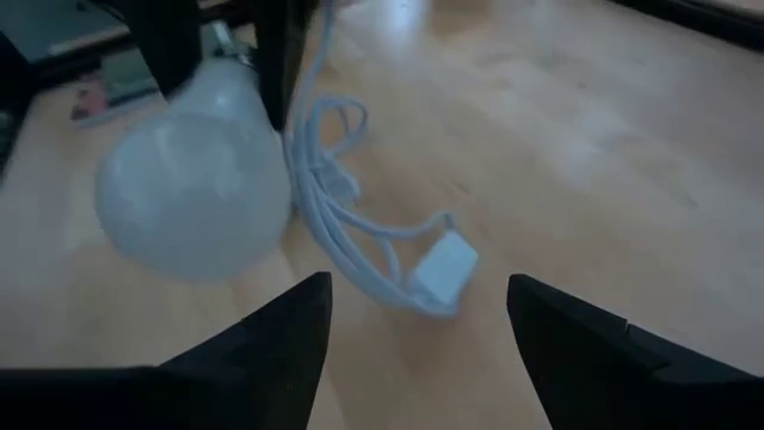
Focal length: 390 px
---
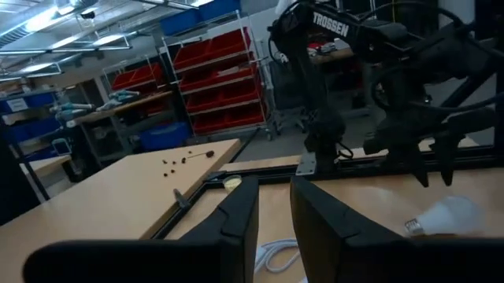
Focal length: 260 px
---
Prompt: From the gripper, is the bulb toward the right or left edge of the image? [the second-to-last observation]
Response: Left.

